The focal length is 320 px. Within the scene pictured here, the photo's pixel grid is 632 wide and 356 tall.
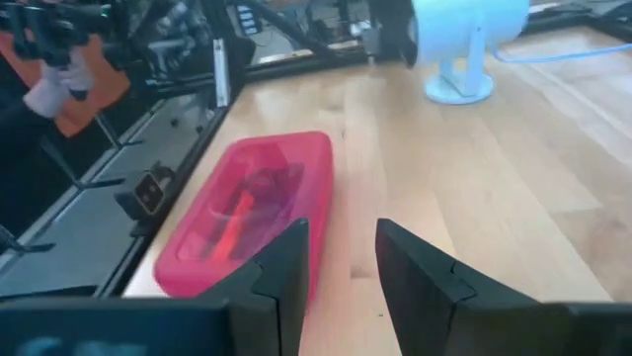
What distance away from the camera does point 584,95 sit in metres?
0.433

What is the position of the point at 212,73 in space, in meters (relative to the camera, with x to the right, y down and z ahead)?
(-0.228, -0.234, 0.720)

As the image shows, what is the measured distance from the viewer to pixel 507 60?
56.4 centimetres

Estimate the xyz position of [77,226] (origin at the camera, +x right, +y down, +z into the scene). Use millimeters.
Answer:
(-1303, 264, 1754)

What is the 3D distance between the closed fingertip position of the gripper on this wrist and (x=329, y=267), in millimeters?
196

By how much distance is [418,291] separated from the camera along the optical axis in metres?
0.074

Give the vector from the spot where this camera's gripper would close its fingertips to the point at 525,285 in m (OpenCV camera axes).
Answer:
(0.151, 0.063, 0.136)

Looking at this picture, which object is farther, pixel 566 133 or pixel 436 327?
pixel 566 133

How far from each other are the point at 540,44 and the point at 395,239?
695 millimetres

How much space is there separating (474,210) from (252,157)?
25.5cm

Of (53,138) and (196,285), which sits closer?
(196,285)

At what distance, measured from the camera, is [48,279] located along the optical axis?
147.2 cm

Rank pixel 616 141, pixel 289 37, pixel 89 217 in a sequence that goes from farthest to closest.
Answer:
1. pixel 89 217
2. pixel 289 37
3. pixel 616 141

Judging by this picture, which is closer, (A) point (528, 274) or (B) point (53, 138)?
(A) point (528, 274)

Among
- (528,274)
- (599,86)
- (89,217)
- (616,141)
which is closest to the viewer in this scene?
(528,274)

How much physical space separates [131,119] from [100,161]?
0.542m

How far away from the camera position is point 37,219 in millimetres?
1794

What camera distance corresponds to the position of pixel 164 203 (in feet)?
1.365

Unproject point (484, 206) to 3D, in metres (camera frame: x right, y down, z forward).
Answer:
(0.167, 0.027, 0.316)

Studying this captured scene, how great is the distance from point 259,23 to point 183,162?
1.170 feet

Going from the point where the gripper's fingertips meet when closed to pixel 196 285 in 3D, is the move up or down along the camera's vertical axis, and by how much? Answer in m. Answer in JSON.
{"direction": "down", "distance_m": 0.066}

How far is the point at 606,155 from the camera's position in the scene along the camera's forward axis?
0.336 metres

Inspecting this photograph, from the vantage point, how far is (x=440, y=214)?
0.320m

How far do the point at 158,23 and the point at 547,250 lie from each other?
79.5 cm

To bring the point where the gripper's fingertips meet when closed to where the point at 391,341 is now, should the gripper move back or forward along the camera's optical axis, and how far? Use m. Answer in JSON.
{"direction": "forward", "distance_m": 0.123}

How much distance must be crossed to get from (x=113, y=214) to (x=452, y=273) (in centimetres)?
207.9

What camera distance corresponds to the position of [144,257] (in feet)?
1.177
